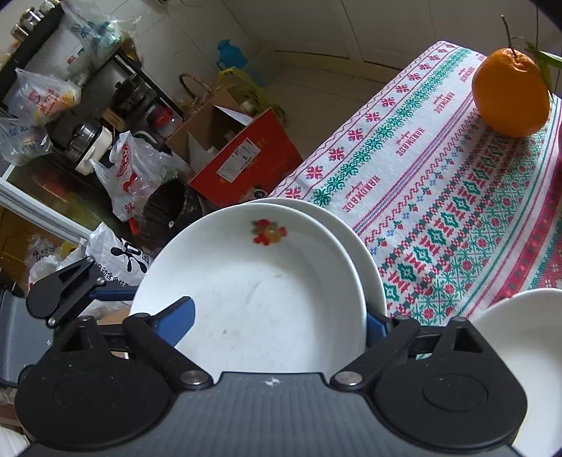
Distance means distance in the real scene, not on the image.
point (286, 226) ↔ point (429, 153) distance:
14.3 cm
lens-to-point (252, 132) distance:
66.4 cm
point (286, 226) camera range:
15.8 cm
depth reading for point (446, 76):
19.8 cm
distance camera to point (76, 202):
98.9 cm
